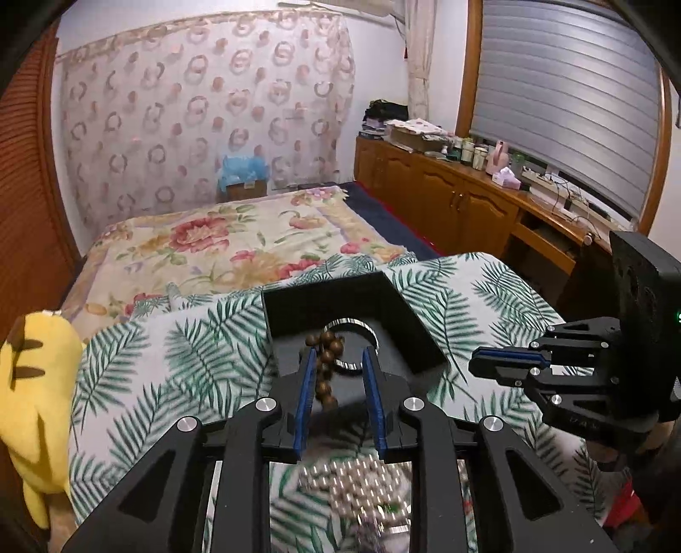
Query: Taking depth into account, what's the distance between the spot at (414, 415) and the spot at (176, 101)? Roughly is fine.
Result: 205cm
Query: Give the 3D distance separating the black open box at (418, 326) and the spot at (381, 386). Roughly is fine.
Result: 14cm
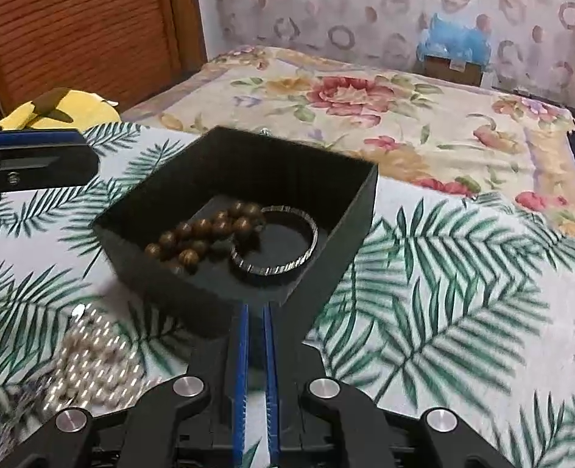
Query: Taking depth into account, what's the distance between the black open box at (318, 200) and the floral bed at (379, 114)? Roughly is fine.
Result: 85cm
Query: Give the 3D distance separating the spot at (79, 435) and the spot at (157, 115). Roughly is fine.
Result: 97cm
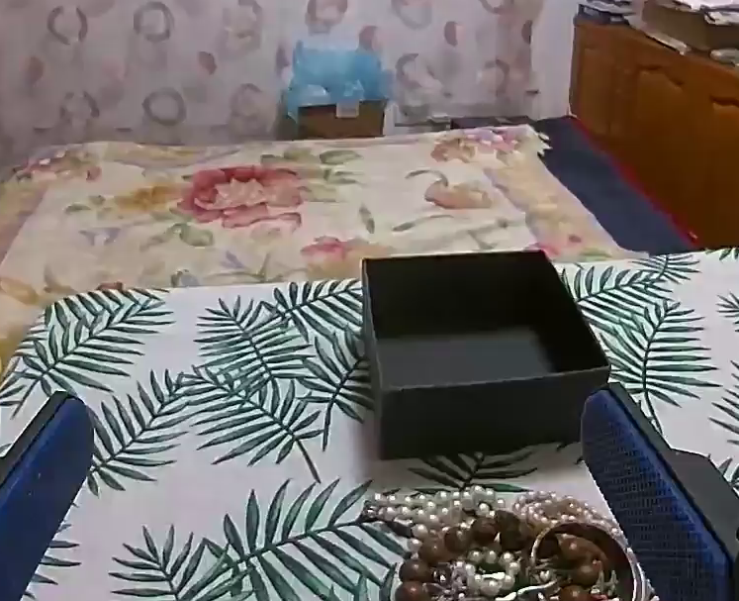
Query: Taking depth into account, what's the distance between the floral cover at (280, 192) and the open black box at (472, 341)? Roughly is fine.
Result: 93cm
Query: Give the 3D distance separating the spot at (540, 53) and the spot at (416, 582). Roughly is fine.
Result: 232cm
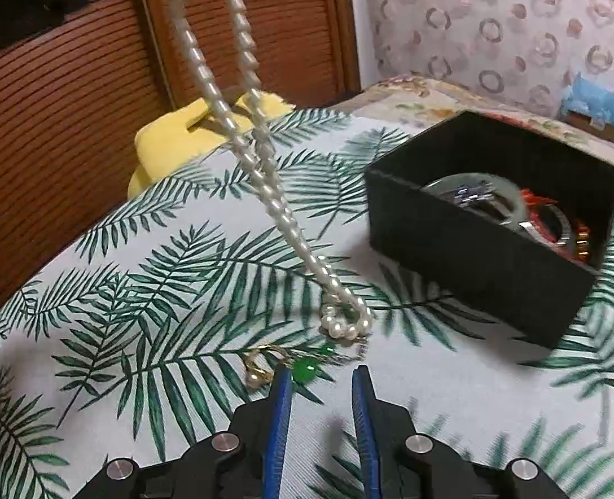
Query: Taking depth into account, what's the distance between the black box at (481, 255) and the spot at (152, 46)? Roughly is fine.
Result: 89cm
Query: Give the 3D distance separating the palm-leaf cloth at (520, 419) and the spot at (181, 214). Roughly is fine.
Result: 29cm
